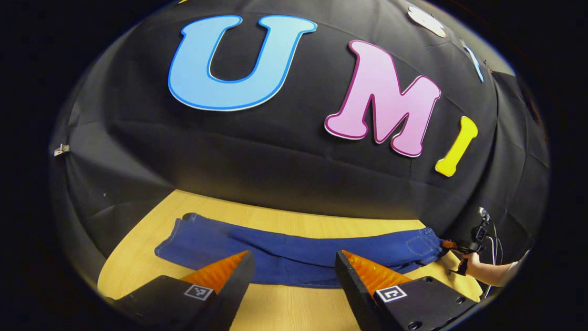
<question>closer to camera: the point at x=321, y=101 or the jeans near x=298, y=251? Reply in plain English.</question>
<answer>The nearer to the camera, of the point at x=321, y=101 and the jeans near x=298, y=251, is the point at x=321, y=101.</answer>
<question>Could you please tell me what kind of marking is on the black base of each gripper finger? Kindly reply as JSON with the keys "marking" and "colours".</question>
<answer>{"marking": "square fiducial-style tag", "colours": ["black", "white"]}</answer>
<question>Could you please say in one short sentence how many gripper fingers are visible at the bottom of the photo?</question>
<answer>There are two gripper fingers visible.</answer>
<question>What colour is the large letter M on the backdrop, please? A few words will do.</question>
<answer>Pink with a darker pink edge</answer>
